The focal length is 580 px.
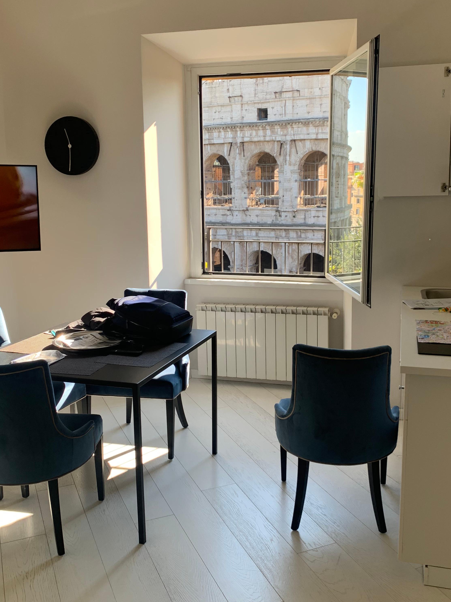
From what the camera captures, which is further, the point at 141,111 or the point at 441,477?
the point at 141,111

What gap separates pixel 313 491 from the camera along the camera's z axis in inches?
115

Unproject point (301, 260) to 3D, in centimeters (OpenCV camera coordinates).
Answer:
(60, -32, 461)

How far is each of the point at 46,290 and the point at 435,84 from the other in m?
3.04

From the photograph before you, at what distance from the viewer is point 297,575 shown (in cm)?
227

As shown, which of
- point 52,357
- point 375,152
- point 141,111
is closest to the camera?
point 52,357

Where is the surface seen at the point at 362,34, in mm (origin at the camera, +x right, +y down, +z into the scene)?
(838, -1634, 3528)

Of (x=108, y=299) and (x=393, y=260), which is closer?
(x=393, y=260)

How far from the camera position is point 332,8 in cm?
355

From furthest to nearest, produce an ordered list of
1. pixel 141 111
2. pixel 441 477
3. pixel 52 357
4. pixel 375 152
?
1. pixel 141 111
2. pixel 375 152
3. pixel 52 357
4. pixel 441 477

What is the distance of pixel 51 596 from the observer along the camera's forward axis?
221 centimetres

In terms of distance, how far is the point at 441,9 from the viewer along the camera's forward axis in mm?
3358

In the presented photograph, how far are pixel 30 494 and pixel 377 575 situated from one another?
173cm

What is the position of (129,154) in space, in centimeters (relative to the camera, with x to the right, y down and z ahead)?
(-67, -103, 409)

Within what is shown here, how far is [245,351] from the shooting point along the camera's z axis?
14.6 feet

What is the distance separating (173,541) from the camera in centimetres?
251

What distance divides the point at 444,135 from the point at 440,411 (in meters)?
1.94

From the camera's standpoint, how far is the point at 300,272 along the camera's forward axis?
463 centimetres

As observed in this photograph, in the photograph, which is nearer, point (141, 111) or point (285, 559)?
point (285, 559)

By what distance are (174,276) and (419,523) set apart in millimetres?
2863

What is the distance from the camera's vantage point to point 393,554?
2.38 metres

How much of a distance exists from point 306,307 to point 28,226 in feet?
6.63

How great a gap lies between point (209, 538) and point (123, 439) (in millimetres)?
1196
